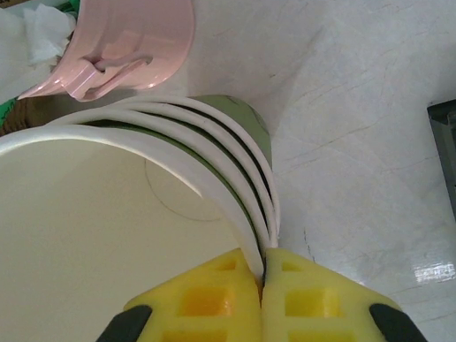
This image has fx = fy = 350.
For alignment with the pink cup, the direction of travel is left.
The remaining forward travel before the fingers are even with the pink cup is 4.1 inches.
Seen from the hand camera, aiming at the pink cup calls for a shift up.
